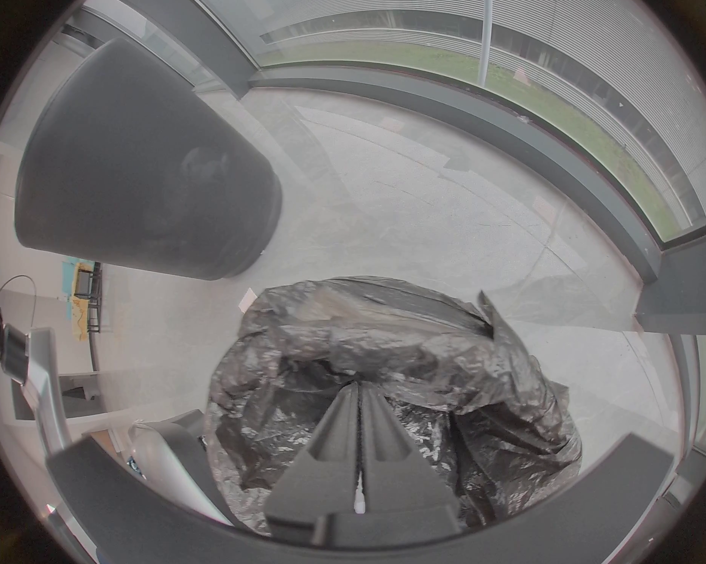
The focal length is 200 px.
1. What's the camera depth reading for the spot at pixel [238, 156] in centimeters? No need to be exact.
26 centimeters.
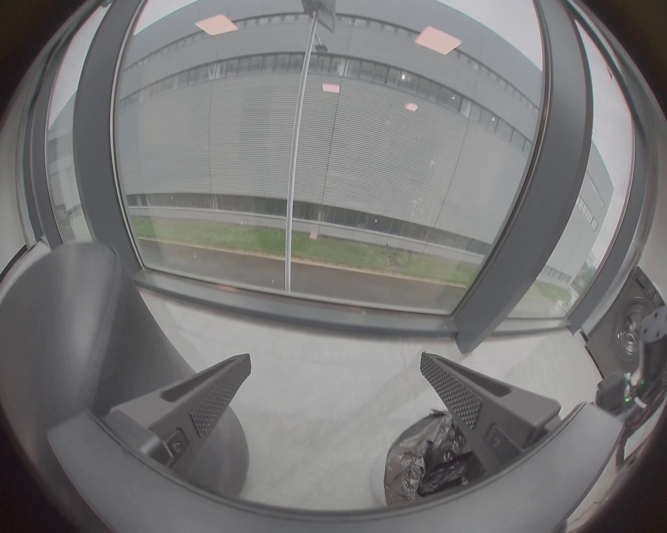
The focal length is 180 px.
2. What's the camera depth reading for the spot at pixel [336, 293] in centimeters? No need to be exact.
64 centimeters.
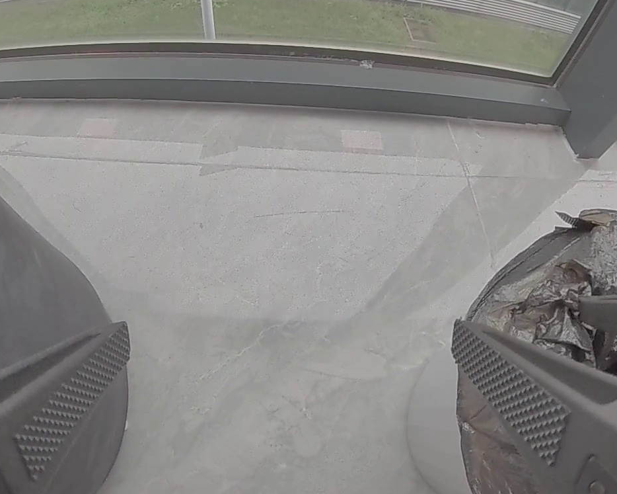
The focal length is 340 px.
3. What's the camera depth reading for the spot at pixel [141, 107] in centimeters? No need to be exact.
47 centimeters.
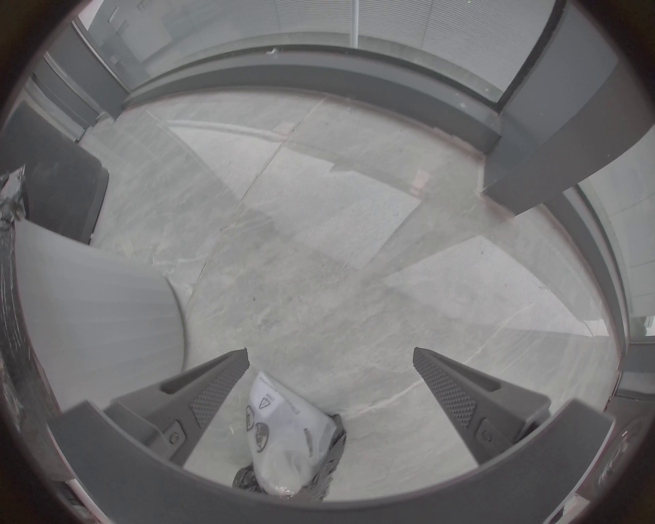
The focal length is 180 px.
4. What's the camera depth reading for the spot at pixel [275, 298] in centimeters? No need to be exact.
18 centimeters.
